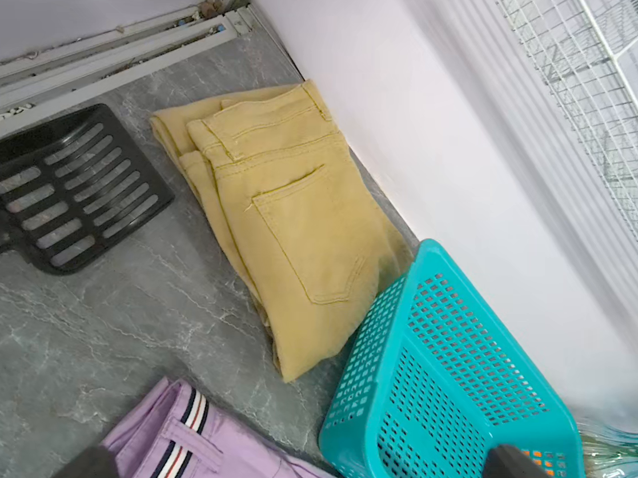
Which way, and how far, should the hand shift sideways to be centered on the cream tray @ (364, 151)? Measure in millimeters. I can't answer that: there isn't a cream tray in the photo.
